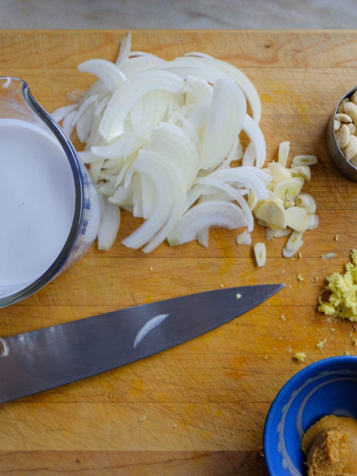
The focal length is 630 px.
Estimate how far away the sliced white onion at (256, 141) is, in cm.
43.3
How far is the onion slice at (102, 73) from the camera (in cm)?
42.6
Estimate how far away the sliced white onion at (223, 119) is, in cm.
42.0
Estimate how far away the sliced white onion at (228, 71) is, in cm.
43.6
